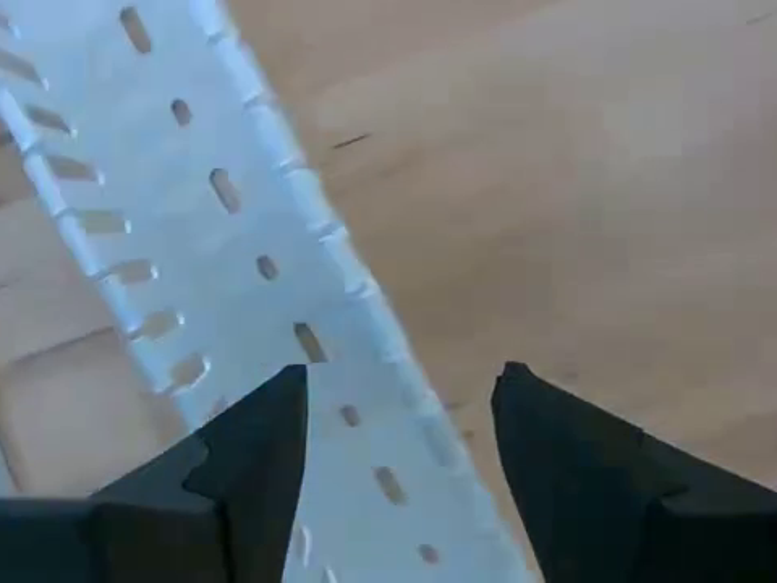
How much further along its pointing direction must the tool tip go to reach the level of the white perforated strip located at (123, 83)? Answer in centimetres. I'd say 6.6 centimetres.
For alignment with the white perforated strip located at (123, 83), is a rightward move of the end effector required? No
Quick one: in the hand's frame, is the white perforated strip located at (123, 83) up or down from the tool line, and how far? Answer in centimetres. You'd move 6.2 centimetres up.
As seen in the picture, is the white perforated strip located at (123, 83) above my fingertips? Yes.
